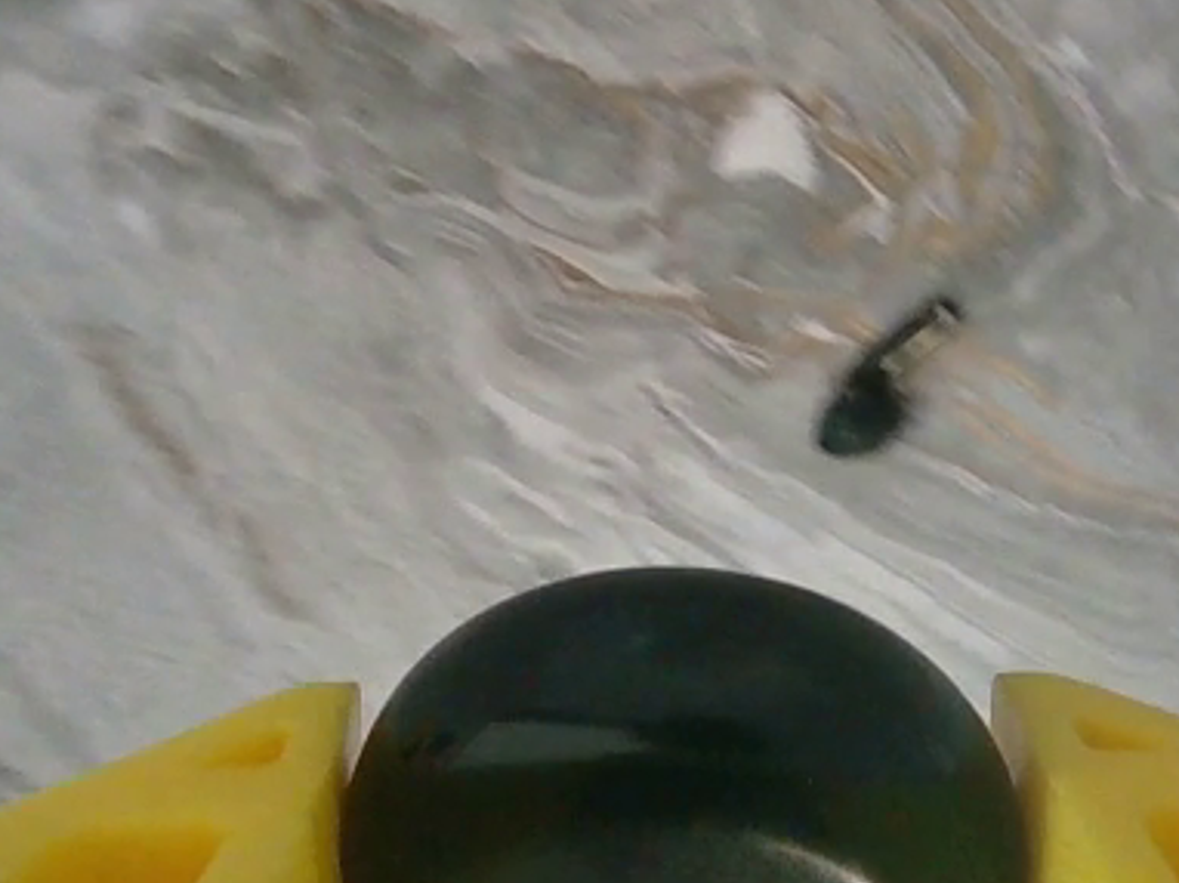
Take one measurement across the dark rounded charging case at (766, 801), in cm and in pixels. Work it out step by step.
Real size: about 4.3 cm
Opposite edges: (347, 801), (1016, 801)
Size in the image = 1016 - 347 = 669 px
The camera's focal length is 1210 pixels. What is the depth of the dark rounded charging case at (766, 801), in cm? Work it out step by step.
Depth = focal length * real size / size in the image = 1210 * 4.3 / 669 = 7.8 cm
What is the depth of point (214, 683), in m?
0.31
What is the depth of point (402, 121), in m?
0.28
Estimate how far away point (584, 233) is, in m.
0.25
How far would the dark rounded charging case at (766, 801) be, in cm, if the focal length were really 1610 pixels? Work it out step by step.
Depth = focal length * real size / size in the image = 1610 * 4.3 / 669 = 10.3 cm
